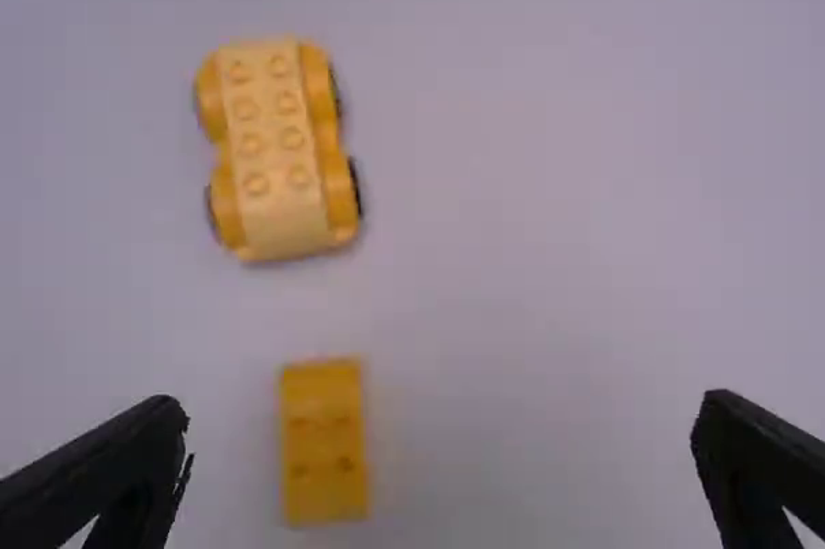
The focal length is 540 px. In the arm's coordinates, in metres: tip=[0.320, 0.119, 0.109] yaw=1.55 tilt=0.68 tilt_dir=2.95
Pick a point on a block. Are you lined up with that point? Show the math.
Block: at (324, 443)
Where the gripper would land if lowered vertically: (399, 377)
Offset right in the picture: about -0.031 m
Offset up in the picture: about -0.023 m
Picture right, in the arm's axes = (cos(yaw), sin(yaw)) = (cos(1.55), sin(1.55)) = (0.021, 1.000)
Picture up, in the arm's axes = (-sin(yaw), cos(yaw)) = (-1.000, 0.021)
Move = offset right * picture right + offset up * picture up = -0.031 * (0.021, 1.000) + (-0.023) * (-1.000, 0.021) = (0.022, -0.031) m
Goal = tip + move = (0.320, 0.119) + (0.022, -0.031) = (0.342, 0.088) m
Distance to move = sqrt(0.022^2 + (-0.031)^2) = 0.038 m
Lined up (within 0.02 m)? 0.038 >= 0.02, so no
